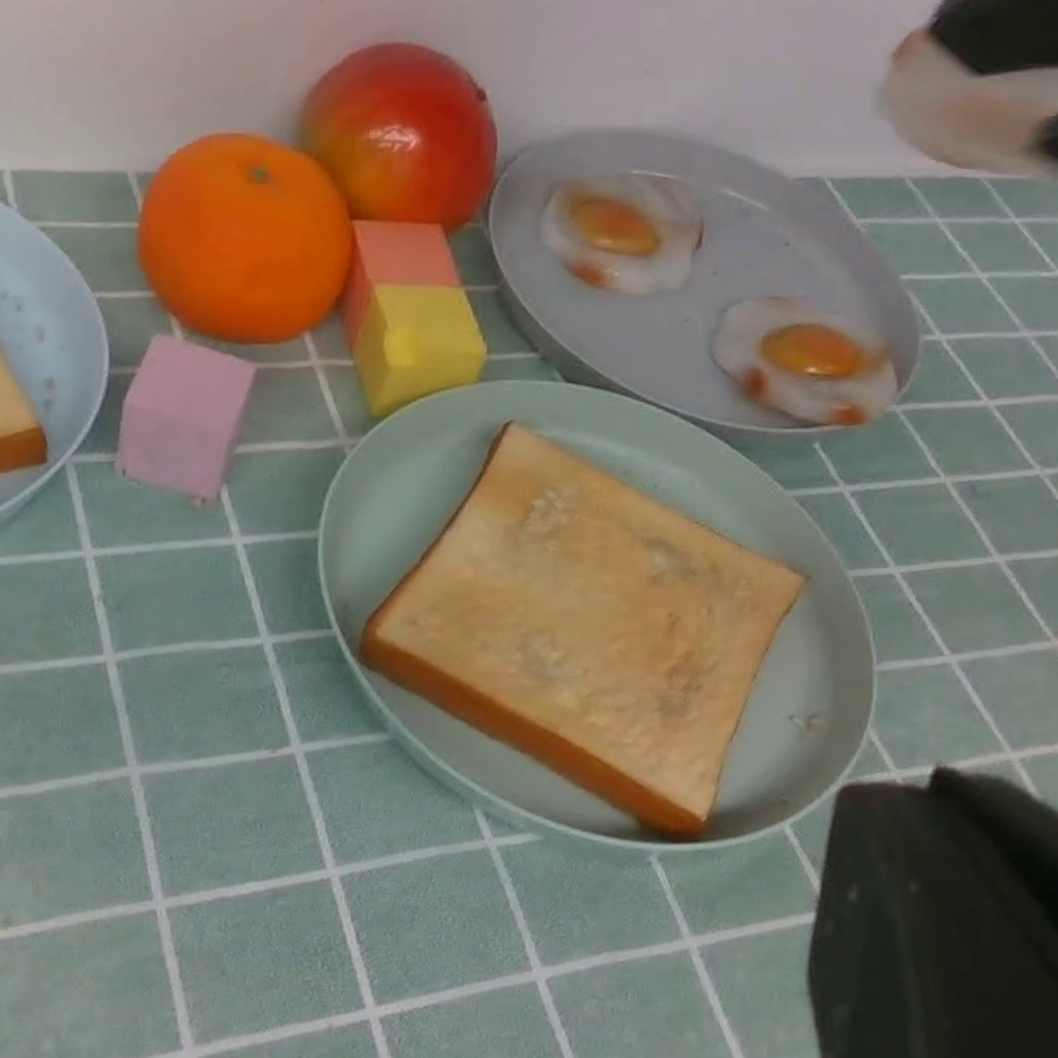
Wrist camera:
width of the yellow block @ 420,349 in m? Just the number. 0.045
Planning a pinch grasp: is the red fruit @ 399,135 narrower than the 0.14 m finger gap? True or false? True
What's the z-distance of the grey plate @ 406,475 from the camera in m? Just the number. 0.483
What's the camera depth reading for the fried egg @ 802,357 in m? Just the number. 0.569
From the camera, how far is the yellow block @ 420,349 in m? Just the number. 0.487
